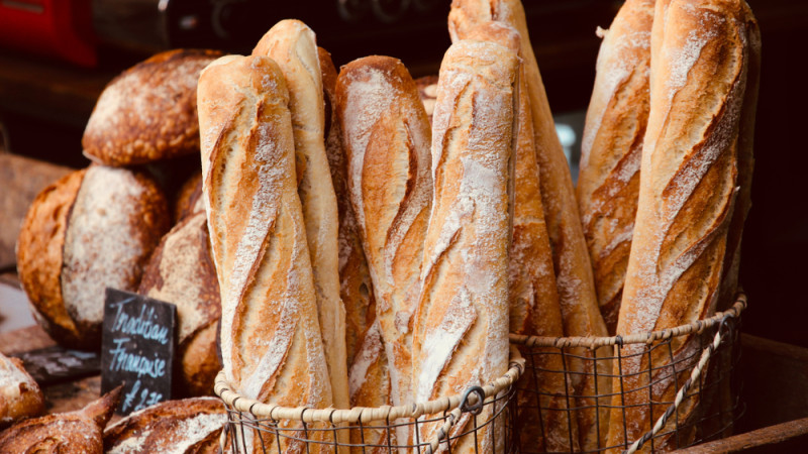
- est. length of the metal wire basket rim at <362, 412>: 19.7cm
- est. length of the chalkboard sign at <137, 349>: 10.5cm
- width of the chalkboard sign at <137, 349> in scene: 6.5cm
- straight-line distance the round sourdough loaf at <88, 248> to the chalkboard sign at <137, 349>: 15.3cm
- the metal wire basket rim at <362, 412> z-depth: 82.6cm
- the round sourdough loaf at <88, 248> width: 17.9cm
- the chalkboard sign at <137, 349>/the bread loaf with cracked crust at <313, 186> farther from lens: the chalkboard sign
